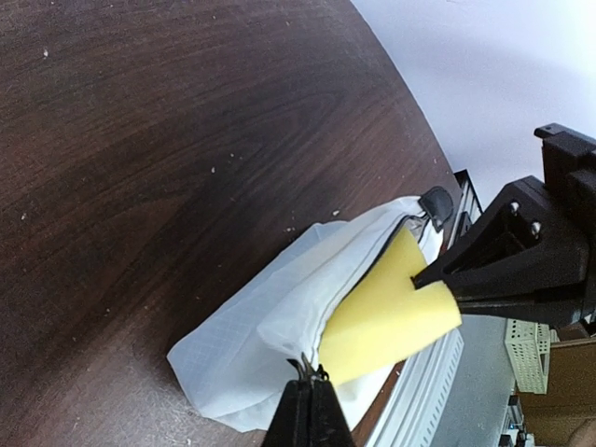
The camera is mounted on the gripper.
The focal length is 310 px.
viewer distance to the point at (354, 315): 12 cm
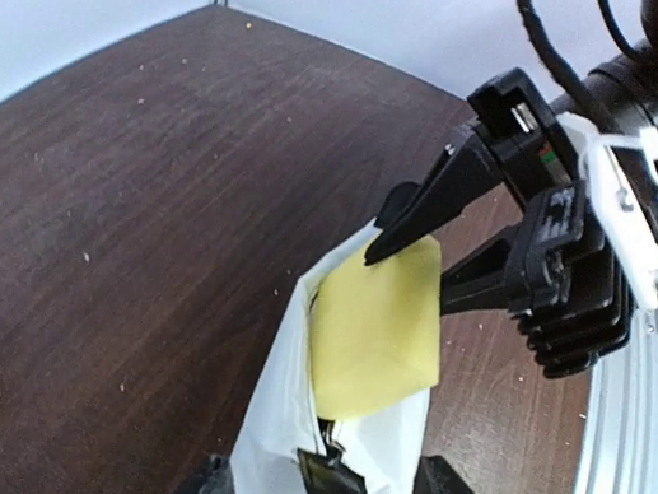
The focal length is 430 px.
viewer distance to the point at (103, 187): 34 cm
